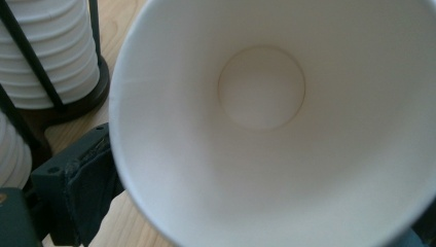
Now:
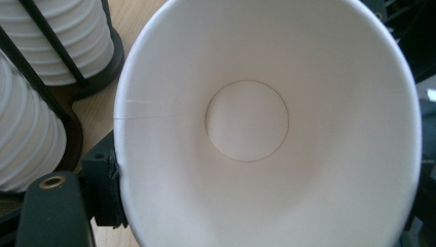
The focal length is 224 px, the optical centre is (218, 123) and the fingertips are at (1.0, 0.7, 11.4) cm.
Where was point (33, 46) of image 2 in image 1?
[10, 68]
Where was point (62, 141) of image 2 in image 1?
[26, 169]
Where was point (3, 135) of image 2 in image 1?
out of view
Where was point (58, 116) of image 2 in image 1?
[26, 142]
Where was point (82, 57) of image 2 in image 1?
[64, 82]
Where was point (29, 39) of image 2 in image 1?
[7, 60]
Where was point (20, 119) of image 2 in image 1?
out of view
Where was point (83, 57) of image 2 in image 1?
[65, 82]
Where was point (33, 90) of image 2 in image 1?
[2, 113]
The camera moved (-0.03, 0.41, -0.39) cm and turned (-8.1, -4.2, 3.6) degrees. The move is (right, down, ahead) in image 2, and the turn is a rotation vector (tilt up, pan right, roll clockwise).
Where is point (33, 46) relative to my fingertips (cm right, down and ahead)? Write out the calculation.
In image 1: (10, 68)
Lens distortion: small
With the camera's turn undone = (10, 68) rotated by (8.1, 4.2, -3.6) degrees = (27, 50)
Disparity in x = 27 - 33 = -6 px, too small to triangulate
Depth by eye ~ 15.6 cm
Right of the camera = (x - centre x) * depth / focal length = (33 - 218) * 15.6 / 224 = -12.9 cm
Down from the camera = (y - centre y) * depth / focal length = (46 - 123) * 15.6 / 224 = -5.4 cm
Offset = (right, down, depth) - fingertips = (-12.9, -5.4, 15.6) - (1.0, 0.7, 11.4) = (-13.9, -6.1, 4.2) cm
If I closed now, would that point be between the fingertips? no
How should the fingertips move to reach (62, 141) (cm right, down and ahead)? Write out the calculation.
In image 1: (26, 169)
Lens distortion: small
With the camera's turn undone = (26, 169) rotated by (8.1, 4.2, -3.6) degrees = (58, 146)
Disparity in y = 146 - 141 = 5 px, too small to triangulate
Depth by eye ~ 17.3 cm
Right of the camera ~ -12.2 cm
Down from the camera ~ 1.4 cm
Offset = (right, down, depth) - fingertips = (-12.2, 1.4, 17.3) - (1.0, 0.7, 11.4) = (-13.2, 0.7, 5.9) cm
If I closed now, would that point be between the fingertips? no
